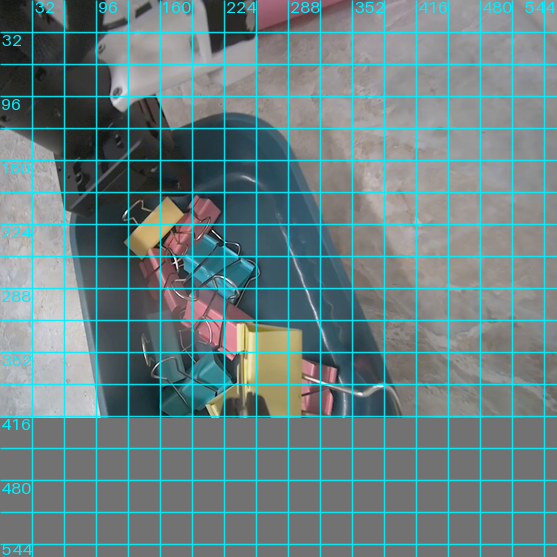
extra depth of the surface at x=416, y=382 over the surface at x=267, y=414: 13.9 cm
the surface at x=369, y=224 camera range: 25.8 cm
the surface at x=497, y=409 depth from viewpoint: 21.1 cm
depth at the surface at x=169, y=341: 21.6 cm
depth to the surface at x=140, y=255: 23.8 cm
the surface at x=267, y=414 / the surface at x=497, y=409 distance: 22.0 cm
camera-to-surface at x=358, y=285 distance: 24.1 cm
